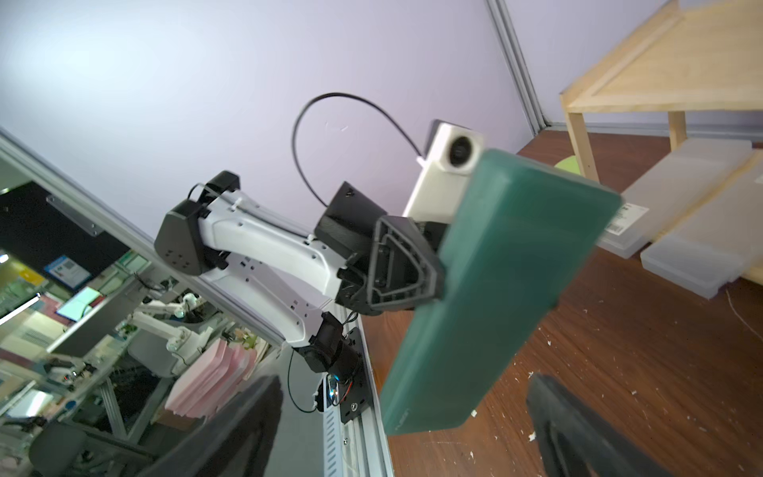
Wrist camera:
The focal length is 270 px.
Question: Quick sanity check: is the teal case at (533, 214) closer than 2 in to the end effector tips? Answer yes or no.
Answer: No.

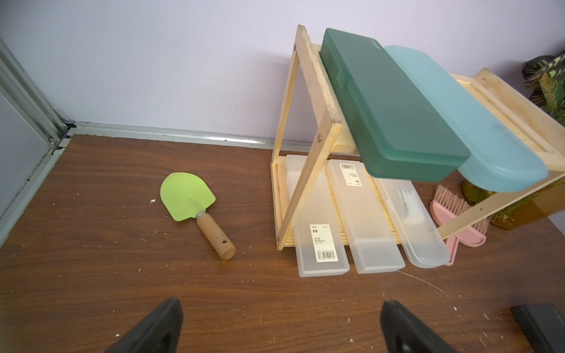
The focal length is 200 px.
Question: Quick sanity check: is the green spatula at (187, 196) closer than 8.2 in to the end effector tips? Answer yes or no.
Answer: No.

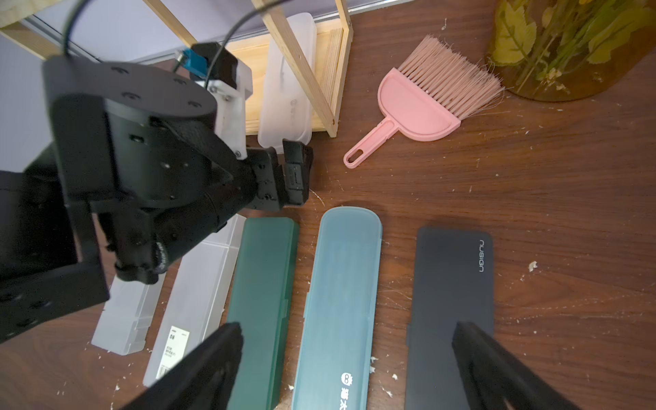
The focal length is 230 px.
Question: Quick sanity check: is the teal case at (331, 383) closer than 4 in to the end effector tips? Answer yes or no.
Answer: No.

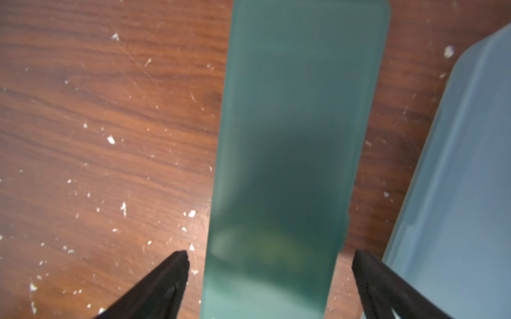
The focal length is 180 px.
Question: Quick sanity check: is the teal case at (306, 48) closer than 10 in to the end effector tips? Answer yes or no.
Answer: Yes.

